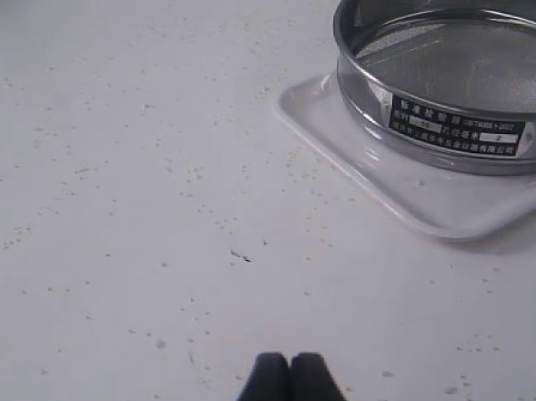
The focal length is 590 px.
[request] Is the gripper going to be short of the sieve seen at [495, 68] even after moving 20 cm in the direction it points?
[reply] Yes
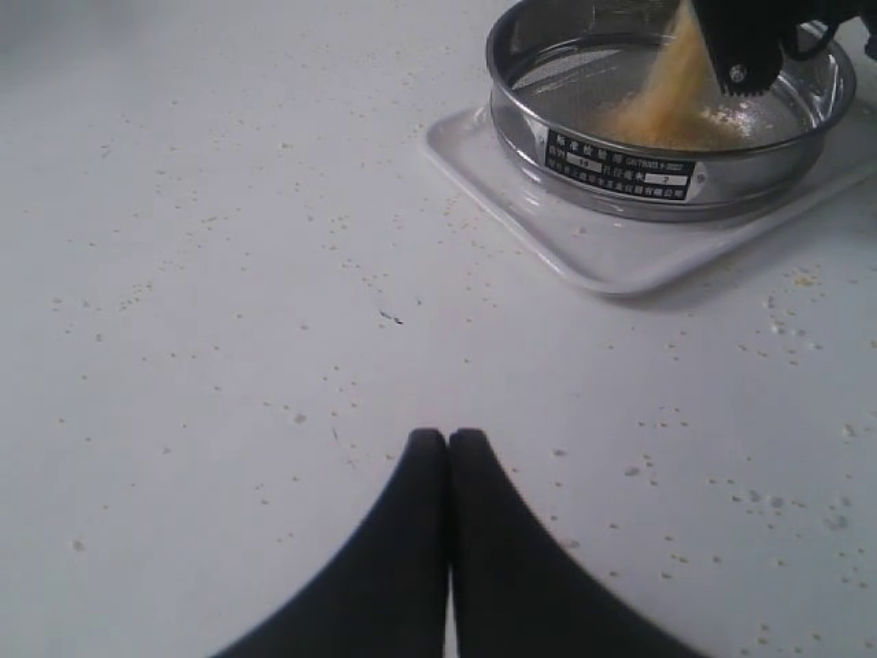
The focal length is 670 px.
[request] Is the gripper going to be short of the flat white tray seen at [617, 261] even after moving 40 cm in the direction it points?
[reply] No
